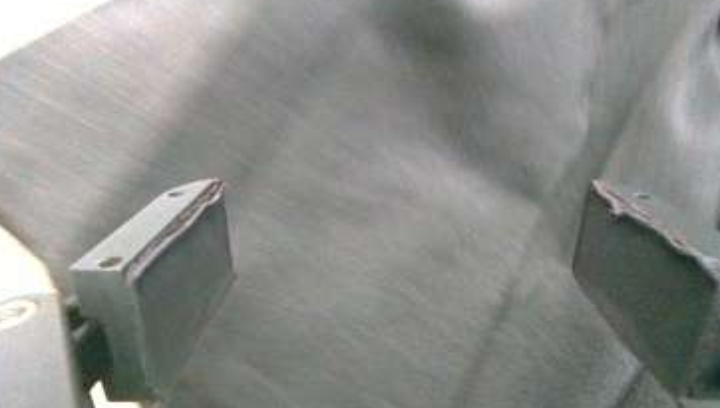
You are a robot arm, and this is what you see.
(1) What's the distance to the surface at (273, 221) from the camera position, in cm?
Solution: The surface at (273, 221) sits about 17.3 cm away.
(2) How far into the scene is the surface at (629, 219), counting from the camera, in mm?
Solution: It's about 83 mm away.
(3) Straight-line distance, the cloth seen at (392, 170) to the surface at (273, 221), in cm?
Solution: 5.3 cm or so.
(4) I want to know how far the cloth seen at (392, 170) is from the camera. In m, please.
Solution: Approximately 0.179 m.
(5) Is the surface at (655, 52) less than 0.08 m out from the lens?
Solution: no
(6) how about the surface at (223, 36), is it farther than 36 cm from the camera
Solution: no
